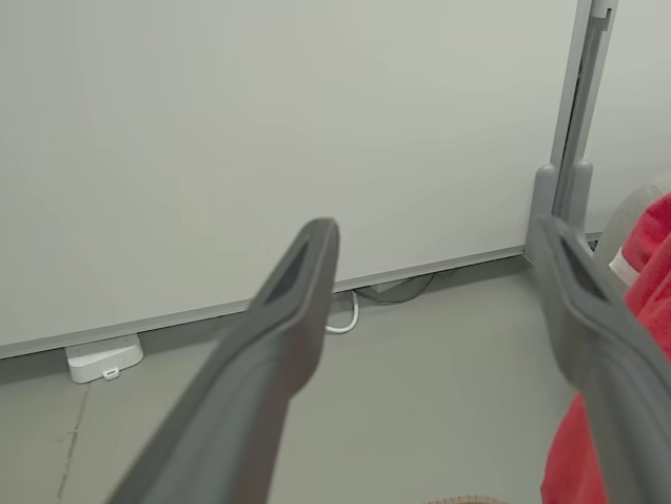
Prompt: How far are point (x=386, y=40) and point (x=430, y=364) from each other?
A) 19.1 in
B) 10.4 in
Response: A) 19.1 in

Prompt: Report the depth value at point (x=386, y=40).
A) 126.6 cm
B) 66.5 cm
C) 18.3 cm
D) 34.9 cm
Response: B) 66.5 cm

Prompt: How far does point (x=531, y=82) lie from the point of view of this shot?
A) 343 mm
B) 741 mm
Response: B) 741 mm

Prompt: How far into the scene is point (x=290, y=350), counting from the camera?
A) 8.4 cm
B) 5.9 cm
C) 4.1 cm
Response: A) 8.4 cm

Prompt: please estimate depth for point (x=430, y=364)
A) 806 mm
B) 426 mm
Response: A) 806 mm

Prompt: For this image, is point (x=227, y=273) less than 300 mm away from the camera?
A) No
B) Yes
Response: A) No

